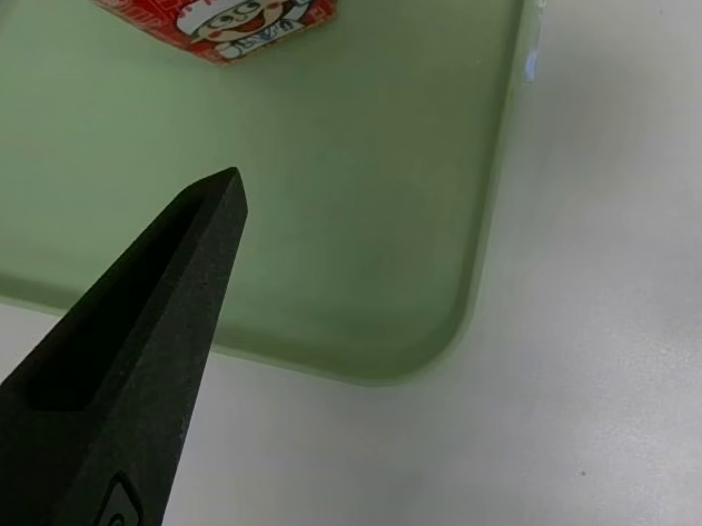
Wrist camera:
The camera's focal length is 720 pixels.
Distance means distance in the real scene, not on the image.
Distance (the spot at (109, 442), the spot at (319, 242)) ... 18.0 centimetres.
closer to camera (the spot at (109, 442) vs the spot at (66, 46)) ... The spot at (109, 442).
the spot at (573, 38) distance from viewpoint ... 22.6 centimetres.
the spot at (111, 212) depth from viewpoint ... 27.3 centimetres.
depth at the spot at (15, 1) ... 27.4 centimetres.
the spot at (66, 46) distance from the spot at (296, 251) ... 11.2 centimetres.
